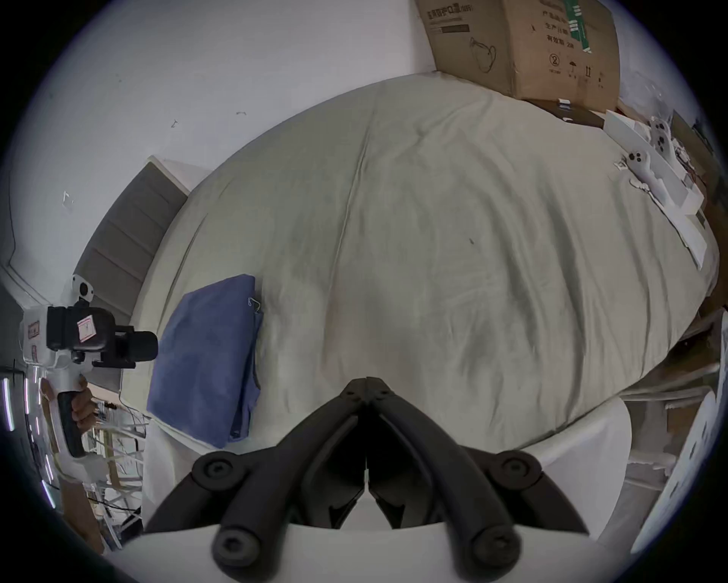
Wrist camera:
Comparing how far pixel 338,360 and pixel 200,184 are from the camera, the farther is pixel 200,184.
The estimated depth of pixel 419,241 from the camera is 8.0 inches.
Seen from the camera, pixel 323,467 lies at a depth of 2.1 inches.
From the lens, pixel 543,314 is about 5.3 inches away.
